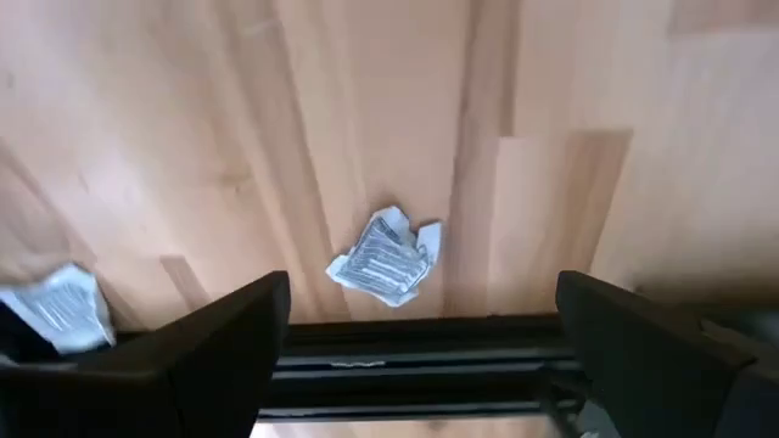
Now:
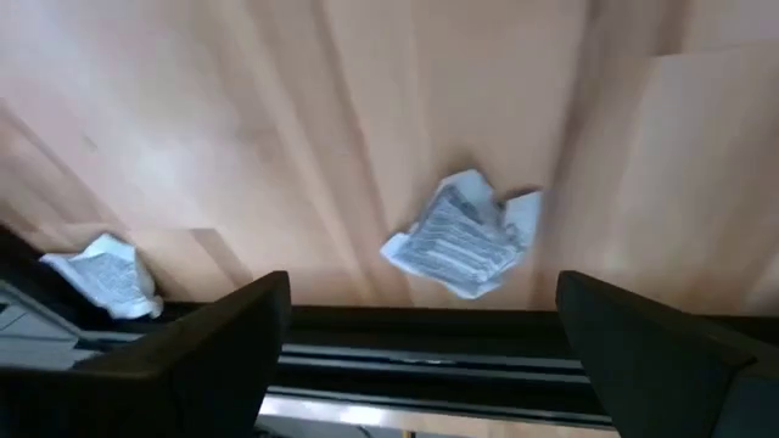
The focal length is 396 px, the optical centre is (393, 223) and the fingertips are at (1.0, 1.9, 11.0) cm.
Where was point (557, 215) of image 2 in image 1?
[453, 239]
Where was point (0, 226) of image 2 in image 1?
out of view
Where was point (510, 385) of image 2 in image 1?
[432, 382]
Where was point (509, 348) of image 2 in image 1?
[431, 347]
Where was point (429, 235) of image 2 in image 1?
[363, 255]
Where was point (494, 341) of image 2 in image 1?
[415, 341]
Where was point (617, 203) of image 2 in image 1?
[491, 231]
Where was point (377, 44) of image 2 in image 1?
[334, 117]
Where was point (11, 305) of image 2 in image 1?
out of view
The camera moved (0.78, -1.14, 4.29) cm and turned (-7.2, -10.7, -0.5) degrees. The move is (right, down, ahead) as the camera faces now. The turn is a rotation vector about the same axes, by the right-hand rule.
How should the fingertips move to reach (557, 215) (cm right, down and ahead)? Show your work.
Same point in image 1: (453, 239)
Lens distortion: small
With the camera's turn undone = (453, 239) rotated by (7.2, 10.7, 0.5) degrees = (532, 189)
Shift in y = 189 - 215 = -26 px
Pixels from centre = 189 - 223 = -34 px
Depth = (focal length · move down - pixels from centre · move ahead) / shift = (396 · (-1.14) - (-34) · 4.29) / (-26) = (-451.44 - (-145.86)) / (-26) = -305.58 / (-26) = 11.8 cm
Right of the camera = (x - centre x) · depth / focal length = (557 - 393) · 11.8 / 396 = 4.9 cm
Down from the camera = (y - centre y) · depth / focal length = (215 - 223) · 11.8 / 396 = -0.2 cm
From the fingertips = (right, down, depth) - fingertips = (4.9, -0.2, 11.8) - (1.0, 1.9, 11.0) = (3.9, -2.1, 0.8) cm
Between the fingers? maybe
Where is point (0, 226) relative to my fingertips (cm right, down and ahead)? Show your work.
Same point in image 1: out of view, so can't triangulate
Estimated depth ≈ 17.6 cm
Right of the camera ≈ -17.7 cm
Down from the camera ≈ 0.1 cm
From the fingertips = (right, down, depth) - fingertips = (-17.7, 0.1, 17.6) - (1.0, 1.9, 11.0) = (-18.7, -1.8, 6.6) cm
Between the fingers? no
